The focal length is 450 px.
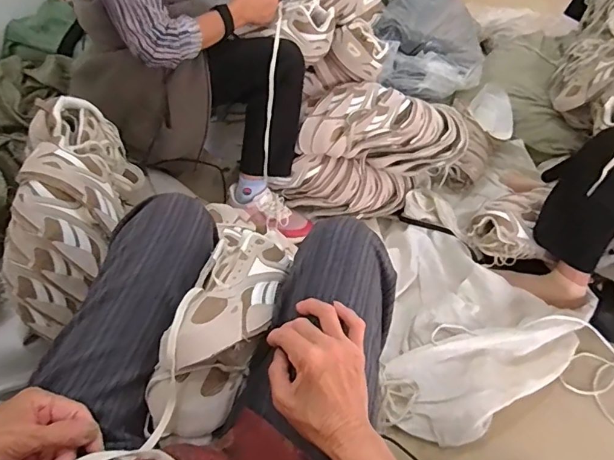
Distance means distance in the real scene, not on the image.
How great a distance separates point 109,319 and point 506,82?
4.585 feet

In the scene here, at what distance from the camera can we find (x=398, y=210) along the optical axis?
3.815ft

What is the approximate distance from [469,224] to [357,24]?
0.558m

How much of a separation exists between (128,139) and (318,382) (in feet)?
2.635

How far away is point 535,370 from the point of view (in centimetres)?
90.2

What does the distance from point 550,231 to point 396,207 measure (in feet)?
1.124

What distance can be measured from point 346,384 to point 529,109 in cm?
126.3

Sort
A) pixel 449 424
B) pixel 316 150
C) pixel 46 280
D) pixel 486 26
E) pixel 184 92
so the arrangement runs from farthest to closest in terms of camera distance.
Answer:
pixel 486 26
pixel 316 150
pixel 184 92
pixel 449 424
pixel 46 280

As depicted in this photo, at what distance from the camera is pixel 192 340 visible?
445mm

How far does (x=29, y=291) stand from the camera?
655 mm

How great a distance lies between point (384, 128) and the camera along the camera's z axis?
1.020 m

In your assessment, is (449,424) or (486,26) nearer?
(449,424)

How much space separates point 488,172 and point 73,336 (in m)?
1.219

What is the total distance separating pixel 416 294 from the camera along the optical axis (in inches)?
41.22

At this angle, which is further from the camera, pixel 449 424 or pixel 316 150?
pixel 316 150

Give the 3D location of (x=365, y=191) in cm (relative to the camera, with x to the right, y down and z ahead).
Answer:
(13.8, -9.1, 108.0)

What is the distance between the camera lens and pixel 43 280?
64.5 centimetres

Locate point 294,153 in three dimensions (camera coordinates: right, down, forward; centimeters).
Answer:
(-2.9, -18.0, 105.3)

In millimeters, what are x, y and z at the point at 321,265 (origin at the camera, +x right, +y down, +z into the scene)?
(17, 41, 522)

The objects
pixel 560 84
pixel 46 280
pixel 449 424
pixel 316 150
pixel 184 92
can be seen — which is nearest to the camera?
pixel 46 280

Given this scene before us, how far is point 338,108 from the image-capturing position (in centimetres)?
102.6

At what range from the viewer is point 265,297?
53.0 cm
